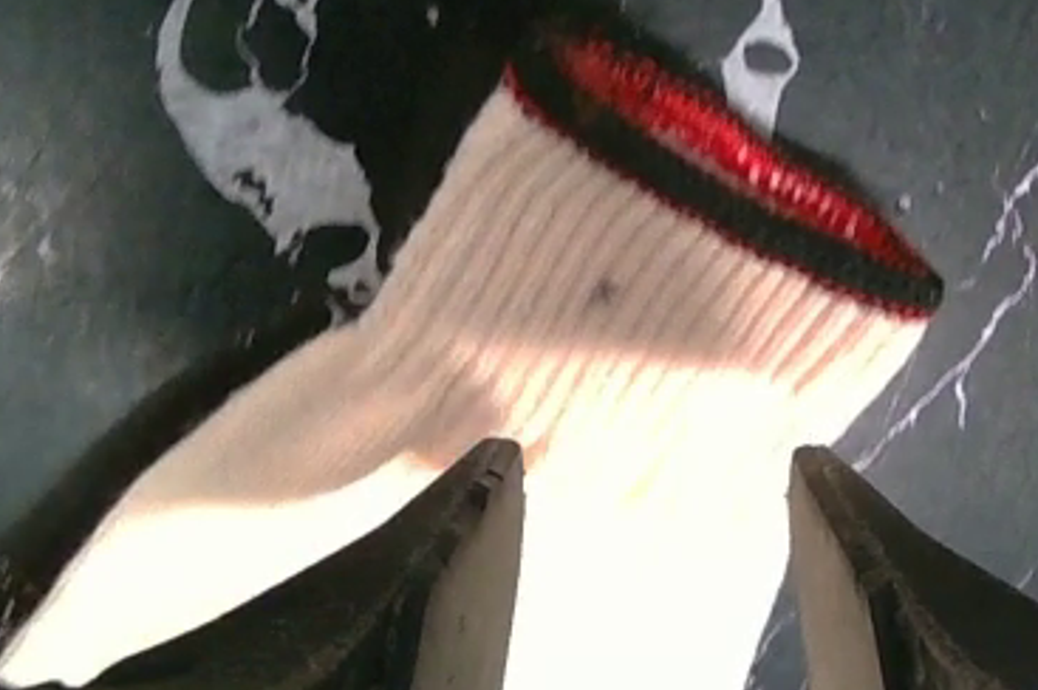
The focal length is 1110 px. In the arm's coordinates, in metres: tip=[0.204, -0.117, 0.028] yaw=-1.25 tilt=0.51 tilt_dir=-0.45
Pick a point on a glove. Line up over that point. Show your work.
Glove: pixel (634, 289)
Going straight down, the gripper lands at: (626, 420)
Gap right in the picture ≈ 0.001 m
Gap up in the picture ≈ 0.022 m
Picture right, in the arm's axes = (cos(yaw), sin(yaw)) = (cos(-1.25), sin(-1.25)) = (0.315, -0.949)
Picture up, in the arm's axes = (-sin(yaw), cos(yaw)) = (0.949, 0.315)
Move = gap right × picture right + gap up × picture up = 0.001 × (0.315, -0.949) + 0.022 × (0.949, 0.315) = (0.021, 0.006) m
Target = tip + move = (0.204, -0.117) + (0.021, 0.006) = (0.225, -0.111) m
Length of the move = √(0.021² + 0.006²) = 0.022 m
Lined up before the move (within 0.02 m)? 0.022 ≥ 0.02, so no
